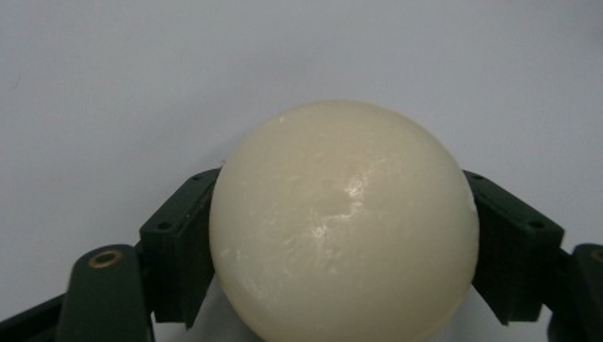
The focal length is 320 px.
For this image, determine the depth of the ball at (345, 220). Use cm. -> 6.4 cm.
Could you estimate how far pixel (87, 73) is from the camera? Use cm. -> 13.5 cm.
Estimate, in the real 3D scene, the distance from pixel (314, 256) to the ball at (345, 220). Use cm. -> 1.0 cm.
Of pixel (263, 224) and pixel (127, 48), is the latter farther from the camera? -> Yes.
How far away from the viewer does pixel (314, 256) sit? Use cm. -> 6.2 cm.
